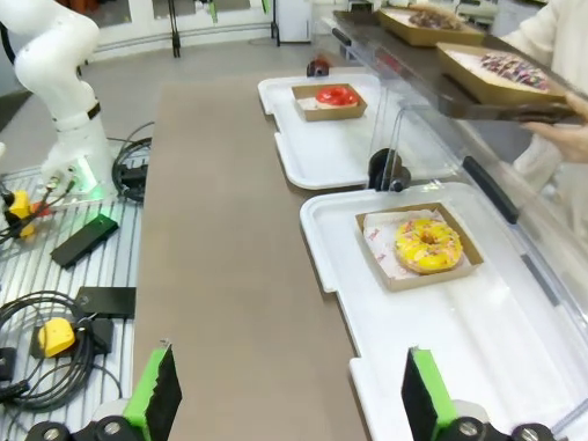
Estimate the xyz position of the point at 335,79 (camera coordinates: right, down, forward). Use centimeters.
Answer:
(10.4, -35.0, 99.8)

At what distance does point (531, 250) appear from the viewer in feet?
1.05

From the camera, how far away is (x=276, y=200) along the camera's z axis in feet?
2.20

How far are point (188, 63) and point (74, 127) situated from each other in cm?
290.9

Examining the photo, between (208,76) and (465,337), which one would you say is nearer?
(465,337)

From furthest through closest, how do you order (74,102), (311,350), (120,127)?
(120,127), (74,102), (311,350)

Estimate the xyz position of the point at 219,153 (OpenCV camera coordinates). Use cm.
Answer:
(-14.0, -12.8, 77.8)

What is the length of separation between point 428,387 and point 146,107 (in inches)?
118.21

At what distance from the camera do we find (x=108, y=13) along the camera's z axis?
338.4cm

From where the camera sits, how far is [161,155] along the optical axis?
0.78 m

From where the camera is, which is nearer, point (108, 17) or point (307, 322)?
point (307, 322)

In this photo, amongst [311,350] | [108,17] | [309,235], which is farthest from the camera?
[108,17]

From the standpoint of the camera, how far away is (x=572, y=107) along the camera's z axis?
0.40 meters

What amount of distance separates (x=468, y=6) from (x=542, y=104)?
323.3 centimetres

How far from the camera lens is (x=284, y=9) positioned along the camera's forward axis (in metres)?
3.69

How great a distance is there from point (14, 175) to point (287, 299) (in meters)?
0.92

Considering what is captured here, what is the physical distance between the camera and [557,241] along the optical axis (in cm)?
33.4

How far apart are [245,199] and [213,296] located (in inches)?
7.92

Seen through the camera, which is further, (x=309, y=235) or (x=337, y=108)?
(x=337, y=108)

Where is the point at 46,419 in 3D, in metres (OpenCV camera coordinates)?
(-0.371, 0.298, 0.504)

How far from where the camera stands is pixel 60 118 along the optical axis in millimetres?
807

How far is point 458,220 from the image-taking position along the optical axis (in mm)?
583

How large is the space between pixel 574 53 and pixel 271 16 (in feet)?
12.31
